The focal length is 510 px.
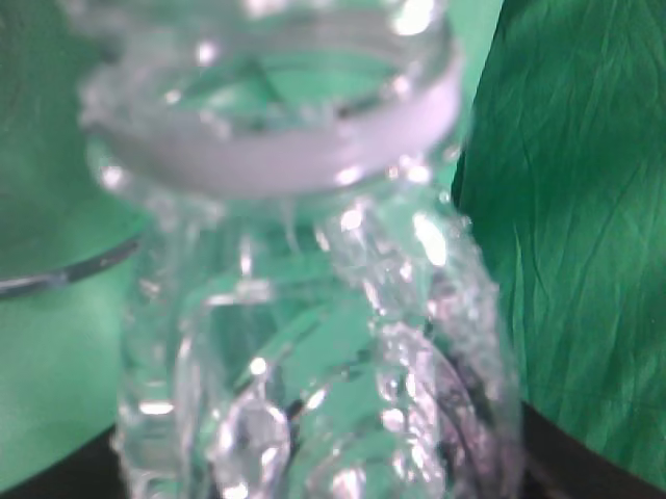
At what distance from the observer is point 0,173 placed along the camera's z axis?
0.13m

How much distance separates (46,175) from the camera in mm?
143

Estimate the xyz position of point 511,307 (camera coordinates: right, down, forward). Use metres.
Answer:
(0.144, 0.062, 0.419)

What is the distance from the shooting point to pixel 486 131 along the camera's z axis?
1.563 ft

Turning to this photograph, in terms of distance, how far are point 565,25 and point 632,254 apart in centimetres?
22.4

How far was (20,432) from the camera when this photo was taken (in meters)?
0.15

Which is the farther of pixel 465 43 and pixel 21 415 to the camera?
pixel 465 43

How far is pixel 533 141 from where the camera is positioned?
0.45 metres

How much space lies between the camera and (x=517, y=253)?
0.43m

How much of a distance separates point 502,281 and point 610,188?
11.2cm

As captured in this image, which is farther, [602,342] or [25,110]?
[602,342]

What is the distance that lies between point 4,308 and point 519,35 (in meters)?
0.49

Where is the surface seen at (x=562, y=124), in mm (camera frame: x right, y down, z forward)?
(197, -93, 446)

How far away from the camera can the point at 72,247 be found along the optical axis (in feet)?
0.50

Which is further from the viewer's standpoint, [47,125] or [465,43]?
[465,43]

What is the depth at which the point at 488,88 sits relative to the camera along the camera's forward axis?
1.606 feet

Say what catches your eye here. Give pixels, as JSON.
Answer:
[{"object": "bottle", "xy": [313, 311]}]

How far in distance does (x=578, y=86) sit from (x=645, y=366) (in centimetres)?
23.9
